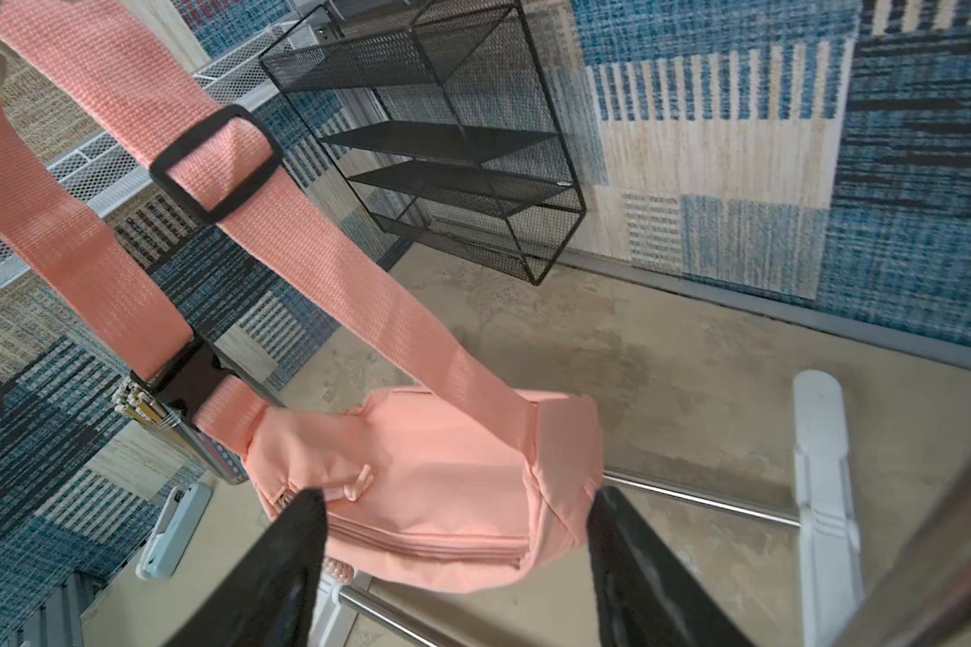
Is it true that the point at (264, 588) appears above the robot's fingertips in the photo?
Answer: no
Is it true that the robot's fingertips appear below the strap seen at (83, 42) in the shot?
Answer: yes
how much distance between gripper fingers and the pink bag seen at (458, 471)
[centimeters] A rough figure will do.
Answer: about 25 cm
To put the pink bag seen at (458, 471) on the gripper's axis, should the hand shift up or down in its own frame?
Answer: down
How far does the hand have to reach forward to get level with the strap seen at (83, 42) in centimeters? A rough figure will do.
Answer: about 10 cm
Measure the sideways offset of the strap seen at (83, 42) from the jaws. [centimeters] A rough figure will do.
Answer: 13 cm left
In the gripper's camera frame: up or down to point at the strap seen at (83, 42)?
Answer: up
